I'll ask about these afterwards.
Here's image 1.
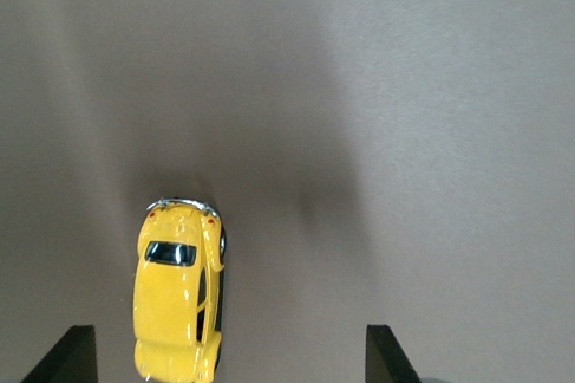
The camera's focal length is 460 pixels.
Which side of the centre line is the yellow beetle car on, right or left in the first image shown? left
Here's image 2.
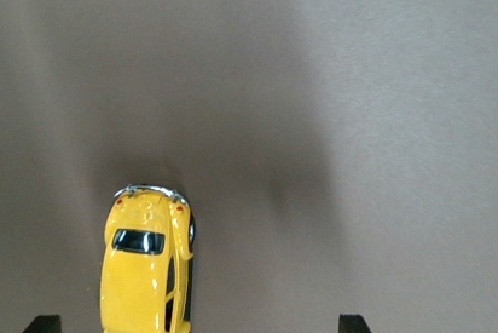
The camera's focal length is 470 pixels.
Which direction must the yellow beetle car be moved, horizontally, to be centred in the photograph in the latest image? right
